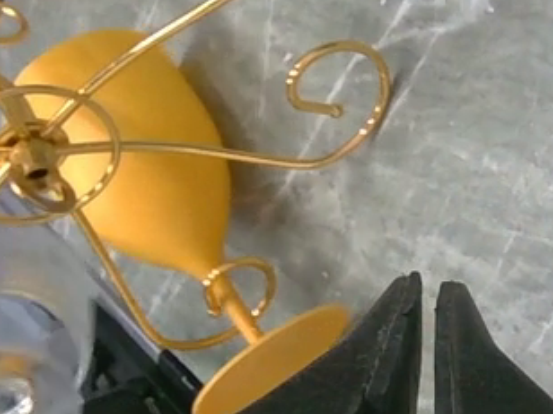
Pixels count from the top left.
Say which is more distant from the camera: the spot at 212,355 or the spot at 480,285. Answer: The spot at 212,355
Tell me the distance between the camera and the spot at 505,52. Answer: Around 0.263 m
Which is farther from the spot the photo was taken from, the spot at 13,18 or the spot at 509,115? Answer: The spot at 13,18
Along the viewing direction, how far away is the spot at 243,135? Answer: Around 0.389 m
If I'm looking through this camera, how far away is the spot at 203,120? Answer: Around 0.371 m
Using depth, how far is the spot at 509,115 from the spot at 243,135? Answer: Around 0.156 m
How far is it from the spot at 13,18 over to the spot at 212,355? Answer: Around 0.266 m
